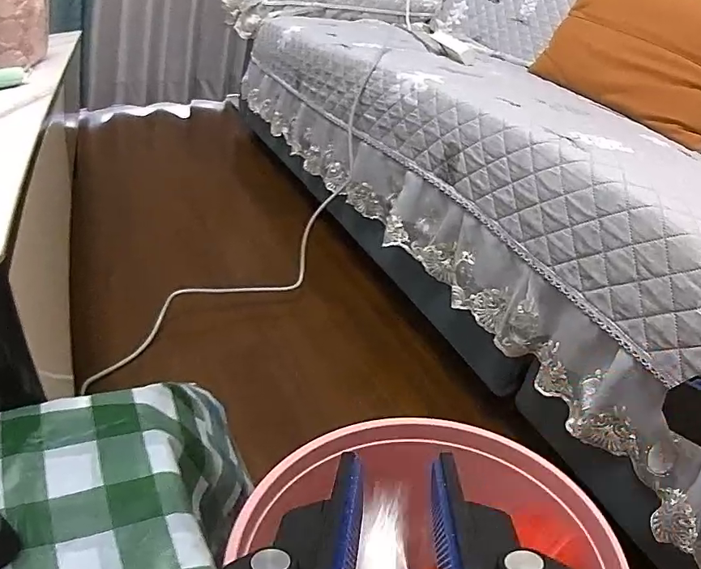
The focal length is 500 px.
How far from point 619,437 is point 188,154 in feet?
4.476

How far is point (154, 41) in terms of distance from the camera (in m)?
1.703

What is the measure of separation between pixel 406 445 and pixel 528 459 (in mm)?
87

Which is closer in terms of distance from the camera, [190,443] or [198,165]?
[190,443]

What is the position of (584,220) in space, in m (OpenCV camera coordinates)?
(0.249, -0.074, 0.493)

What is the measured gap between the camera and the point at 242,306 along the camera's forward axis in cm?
85.4

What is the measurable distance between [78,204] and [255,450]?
849 mm

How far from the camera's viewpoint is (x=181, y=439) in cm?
27.6

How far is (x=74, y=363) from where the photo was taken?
67.7cm

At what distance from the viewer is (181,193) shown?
1.200 m

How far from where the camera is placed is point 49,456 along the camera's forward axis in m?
0.222

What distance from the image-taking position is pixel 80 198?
1.130m

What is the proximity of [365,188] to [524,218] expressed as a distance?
0.375 meters

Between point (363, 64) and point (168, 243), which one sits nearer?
point (363, 64)

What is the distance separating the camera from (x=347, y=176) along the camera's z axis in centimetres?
94.3

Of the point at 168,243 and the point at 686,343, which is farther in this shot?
the point at 168,243

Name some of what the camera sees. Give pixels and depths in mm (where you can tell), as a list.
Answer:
- pink bin (506, 477): 325 mm
- green-check cloth (99, 464): 227 mm
- sofa (642, 237): 434 mm
- white cable (270, 289)

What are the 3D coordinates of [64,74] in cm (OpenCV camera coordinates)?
(-43.1, -32.4, 61.2)
